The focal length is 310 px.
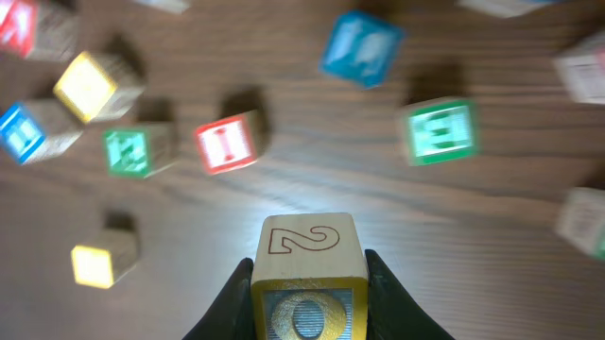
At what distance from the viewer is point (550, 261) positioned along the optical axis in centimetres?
19.8

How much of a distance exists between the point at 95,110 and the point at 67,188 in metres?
0.099

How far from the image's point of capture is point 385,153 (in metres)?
0.197

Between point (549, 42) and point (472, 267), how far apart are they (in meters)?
0.145

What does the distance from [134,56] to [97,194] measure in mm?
115

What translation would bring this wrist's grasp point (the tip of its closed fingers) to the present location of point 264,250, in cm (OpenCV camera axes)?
(-1.0, -1.2, -0.8)

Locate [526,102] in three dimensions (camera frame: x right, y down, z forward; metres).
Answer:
(0.132, -0.038, 0.176)

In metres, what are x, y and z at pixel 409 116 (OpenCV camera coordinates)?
(0.058, -0.028, 0.162)

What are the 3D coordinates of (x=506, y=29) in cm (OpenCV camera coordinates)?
(11.5, -7.7, 16.8)

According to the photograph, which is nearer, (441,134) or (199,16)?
(441,134)

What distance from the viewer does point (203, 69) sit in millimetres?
203

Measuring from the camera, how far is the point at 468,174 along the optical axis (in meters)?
0.192

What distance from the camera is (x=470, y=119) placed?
156 millimetres

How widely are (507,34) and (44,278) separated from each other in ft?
1.335

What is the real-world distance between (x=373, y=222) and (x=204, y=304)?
15.8 cm

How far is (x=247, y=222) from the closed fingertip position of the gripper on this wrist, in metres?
0.138

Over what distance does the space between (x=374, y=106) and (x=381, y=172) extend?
0.043 meters

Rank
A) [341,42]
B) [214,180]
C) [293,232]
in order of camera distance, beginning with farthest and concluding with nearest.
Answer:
[214,180], [341,42], [293,232]

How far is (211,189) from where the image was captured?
22.5cm

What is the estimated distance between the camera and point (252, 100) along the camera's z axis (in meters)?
0.203

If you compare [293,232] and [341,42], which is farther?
[341,42]

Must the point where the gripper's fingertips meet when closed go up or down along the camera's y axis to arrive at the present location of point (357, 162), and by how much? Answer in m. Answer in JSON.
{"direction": "up", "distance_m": 0.039}

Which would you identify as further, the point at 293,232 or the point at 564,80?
the point at 564,80

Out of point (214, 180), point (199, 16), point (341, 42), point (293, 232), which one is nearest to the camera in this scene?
point (293, 232)

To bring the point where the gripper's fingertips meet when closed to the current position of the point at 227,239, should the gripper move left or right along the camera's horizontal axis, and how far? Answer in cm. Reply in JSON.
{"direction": "left", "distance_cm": 5.5}

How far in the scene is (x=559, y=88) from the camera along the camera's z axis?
172 mm

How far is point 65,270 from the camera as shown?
0.894 feet
